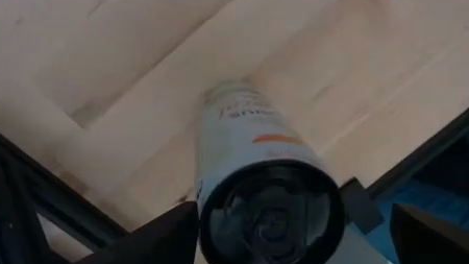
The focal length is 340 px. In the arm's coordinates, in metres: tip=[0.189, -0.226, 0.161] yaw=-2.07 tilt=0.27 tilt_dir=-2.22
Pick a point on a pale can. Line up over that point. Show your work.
Pale can: at (252, 168)
Spot straight below the gripper: (288, 199)
Gap right in the picture ≈ -0.013 m
Gap up in the picture ≈ 0.013 m
Picture right, in the arm's axes = (cos(yaw), sin(yaw)) = (cos(-2.07), sin(-2.07)) = (-0.479, -0.878)
Picture up, in the arm's axes = (-sin(yaw), cos(yaw)) = (0.878, -0.479)
Move = gap right × picture right + gap up × picture up = -0.013 × (-0.479, -0.878) + 0.013 × (0.878, -0.479) = (0.018, 0.005) m
Goal = tip + move = (0.189, -0.226) + (0.018, 0.005) = (0.207, -0.221) m
Length of the move = √(0.018² + 0.005²) = 0.019 m
Lined up before the move (within 0.02 m)? 0.019 < 0.02, so yes
